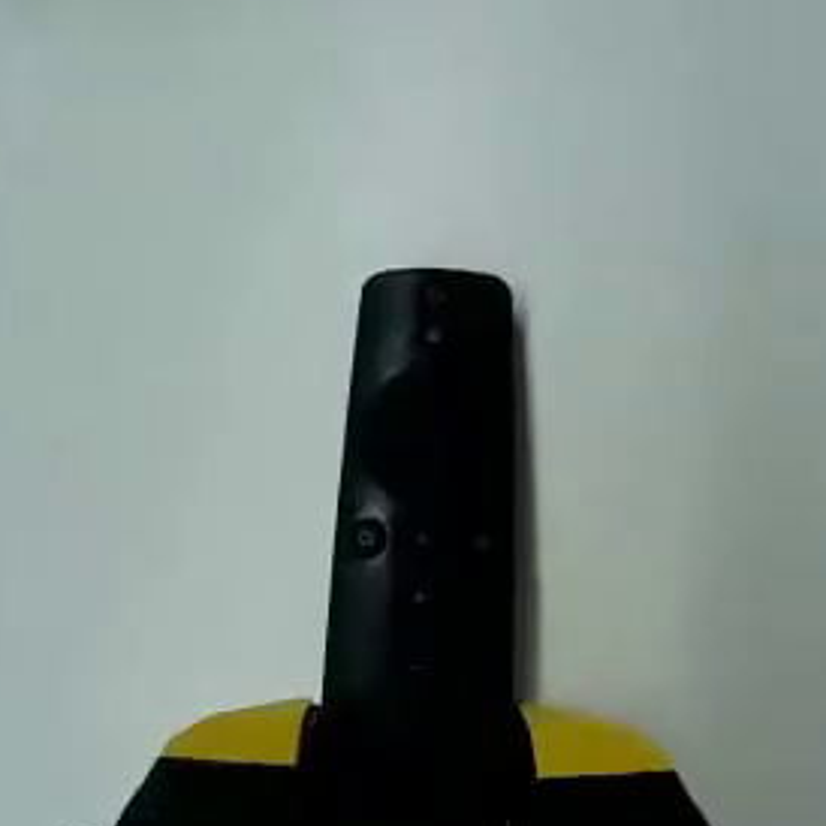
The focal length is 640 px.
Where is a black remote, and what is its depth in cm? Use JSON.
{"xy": [408, 743], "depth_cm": 10.0}
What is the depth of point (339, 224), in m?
0.189
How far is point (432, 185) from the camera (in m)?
0.188
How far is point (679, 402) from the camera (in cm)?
14.7
